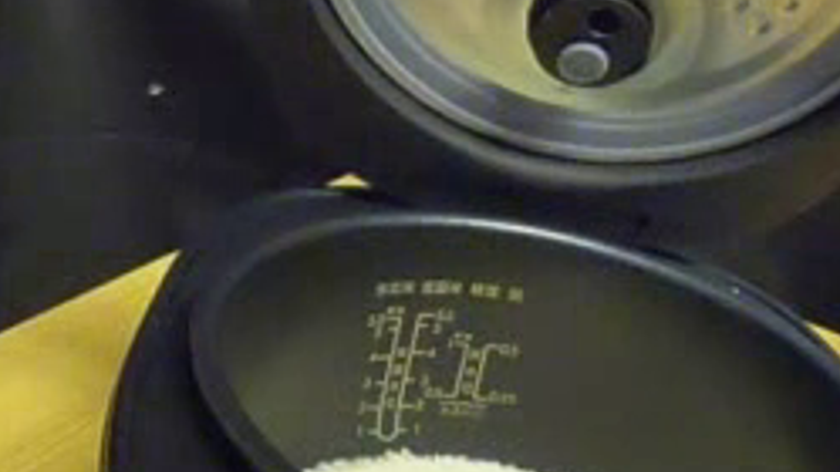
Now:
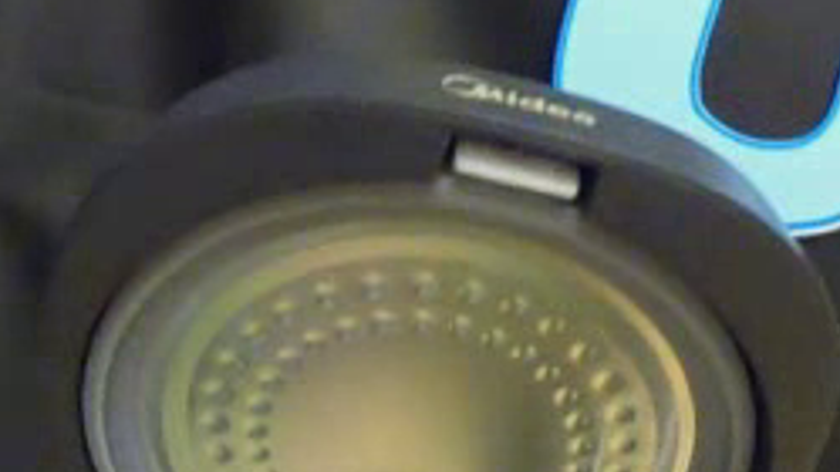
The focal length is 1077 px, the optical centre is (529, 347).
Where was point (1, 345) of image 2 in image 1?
[76, 42]
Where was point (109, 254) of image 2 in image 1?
out of view
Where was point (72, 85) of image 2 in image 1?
out of view
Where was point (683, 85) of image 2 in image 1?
out of view
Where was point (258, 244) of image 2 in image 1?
out of view
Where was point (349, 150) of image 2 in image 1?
out of view
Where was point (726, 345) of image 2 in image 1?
out of view
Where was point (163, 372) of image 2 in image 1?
out of view
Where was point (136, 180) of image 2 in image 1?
out of view
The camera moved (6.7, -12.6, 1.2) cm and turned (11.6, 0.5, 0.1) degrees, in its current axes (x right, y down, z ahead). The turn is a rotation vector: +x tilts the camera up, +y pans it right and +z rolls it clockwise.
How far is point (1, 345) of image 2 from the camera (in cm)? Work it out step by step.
In image 1: (76, 42)
Lens distortion: too large to triangulate
Estimated depth ~ 90.2 cm
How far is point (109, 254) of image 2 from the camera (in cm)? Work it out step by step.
In image 1: out of view, so can't triangulate
Estimated depth ~ 27.4 cm
